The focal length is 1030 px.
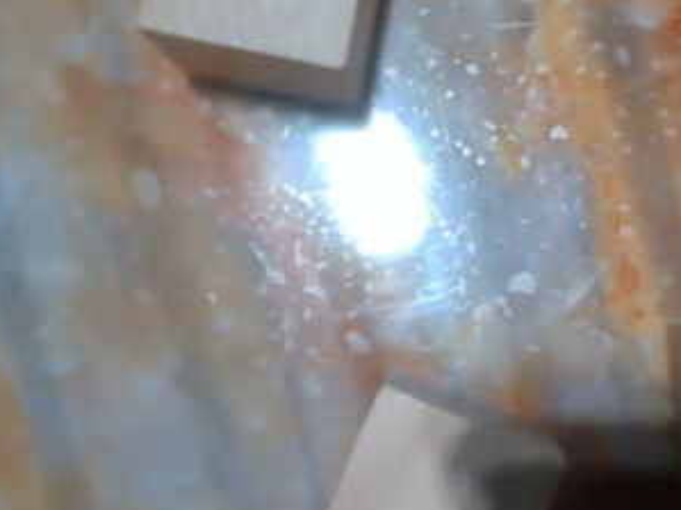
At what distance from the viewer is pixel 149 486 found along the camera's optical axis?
0.962 ft

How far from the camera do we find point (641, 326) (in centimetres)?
28.3

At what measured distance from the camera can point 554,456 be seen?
0.236 metres

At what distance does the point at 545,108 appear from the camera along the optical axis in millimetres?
288

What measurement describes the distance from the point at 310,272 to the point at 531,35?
0.091 meters

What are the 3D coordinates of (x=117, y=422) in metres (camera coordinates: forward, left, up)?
(0.295, 0.063, -0.047)

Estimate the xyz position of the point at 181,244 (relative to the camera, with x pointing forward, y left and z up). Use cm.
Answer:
(29.6, 4.5, 0.3)

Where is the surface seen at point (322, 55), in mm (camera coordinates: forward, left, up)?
(244, 4, 46)

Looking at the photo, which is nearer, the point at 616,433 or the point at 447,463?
the point at 447,463

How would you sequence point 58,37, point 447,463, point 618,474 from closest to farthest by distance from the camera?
point 447,463, point 618,474, point 58,37

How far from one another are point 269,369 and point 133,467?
0.048 meters

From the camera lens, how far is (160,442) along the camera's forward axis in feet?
0.963

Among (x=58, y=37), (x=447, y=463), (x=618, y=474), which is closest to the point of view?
(x=447, y=463)

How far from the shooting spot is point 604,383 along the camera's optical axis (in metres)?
0.283

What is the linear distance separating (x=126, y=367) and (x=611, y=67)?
16.0 cm

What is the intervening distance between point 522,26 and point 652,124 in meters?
0.045

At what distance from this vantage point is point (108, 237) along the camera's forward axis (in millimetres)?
298

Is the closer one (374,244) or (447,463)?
(447,463)

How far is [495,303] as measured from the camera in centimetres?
28.7

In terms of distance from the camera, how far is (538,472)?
9.26 inches

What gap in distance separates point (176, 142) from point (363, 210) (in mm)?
56

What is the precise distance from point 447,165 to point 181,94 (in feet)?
0.254
